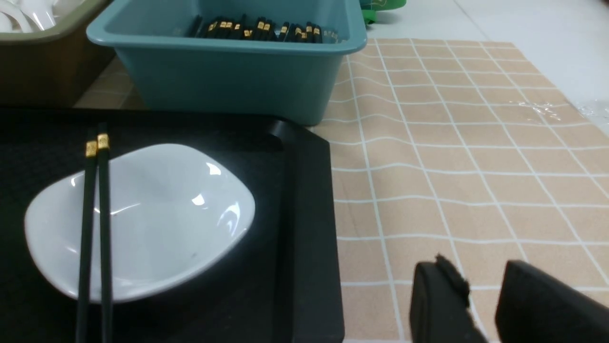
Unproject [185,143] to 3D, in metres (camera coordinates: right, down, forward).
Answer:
(-0.112, -0.032, 0.379)

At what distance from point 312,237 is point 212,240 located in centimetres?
6.5

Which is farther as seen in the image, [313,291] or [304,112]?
[304,112]

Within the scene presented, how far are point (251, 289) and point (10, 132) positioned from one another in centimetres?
27.3

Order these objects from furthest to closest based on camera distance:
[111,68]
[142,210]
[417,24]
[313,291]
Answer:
[417,24], [111,68], [142,210], [313,291]

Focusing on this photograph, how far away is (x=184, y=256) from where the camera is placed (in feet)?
0.908

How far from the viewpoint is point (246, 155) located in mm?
373

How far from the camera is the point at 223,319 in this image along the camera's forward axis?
24.9 cm

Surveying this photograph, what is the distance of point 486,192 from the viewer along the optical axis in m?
0.354

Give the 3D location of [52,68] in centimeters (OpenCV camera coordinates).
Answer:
(-21.9, -9.3, 36.4)

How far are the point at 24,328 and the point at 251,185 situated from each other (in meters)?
0.171

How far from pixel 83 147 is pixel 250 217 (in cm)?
19.1

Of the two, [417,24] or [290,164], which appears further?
[417,24]

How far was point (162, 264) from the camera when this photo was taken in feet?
0.892

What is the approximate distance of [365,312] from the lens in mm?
260

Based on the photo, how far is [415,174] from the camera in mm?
367

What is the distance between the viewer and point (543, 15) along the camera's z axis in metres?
0.698

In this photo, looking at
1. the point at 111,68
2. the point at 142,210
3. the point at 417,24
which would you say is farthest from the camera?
the point at 417,24

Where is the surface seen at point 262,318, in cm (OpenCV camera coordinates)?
(-2.9, 8.1, 25.1)

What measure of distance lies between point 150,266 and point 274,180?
118 millimetres

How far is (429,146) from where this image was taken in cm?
40.2

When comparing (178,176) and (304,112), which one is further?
(304,112)

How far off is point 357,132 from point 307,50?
107 millimetres
